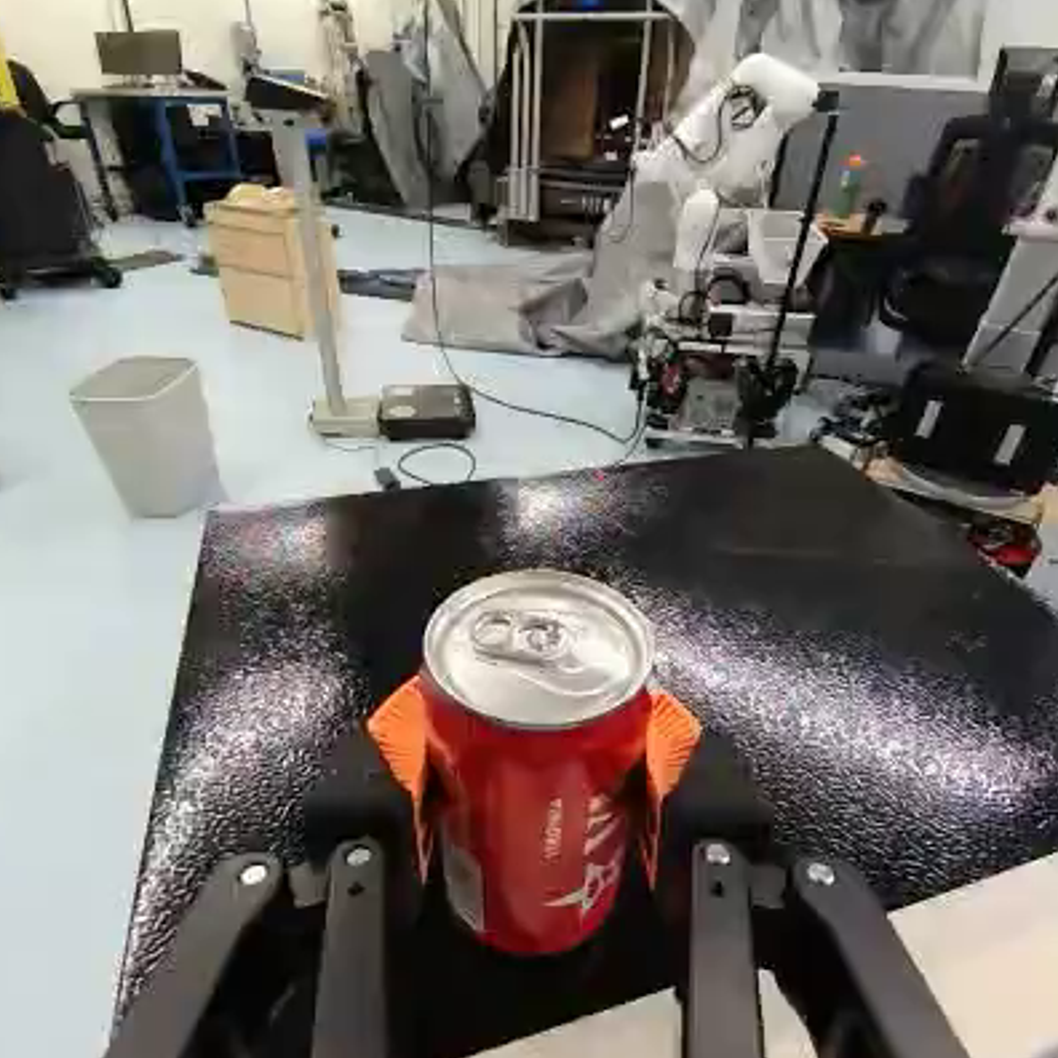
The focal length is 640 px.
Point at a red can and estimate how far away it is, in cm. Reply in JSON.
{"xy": [535, 824], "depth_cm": 16.6}
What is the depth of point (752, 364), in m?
2.193
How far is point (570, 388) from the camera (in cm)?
281.3
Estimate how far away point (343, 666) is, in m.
0.309
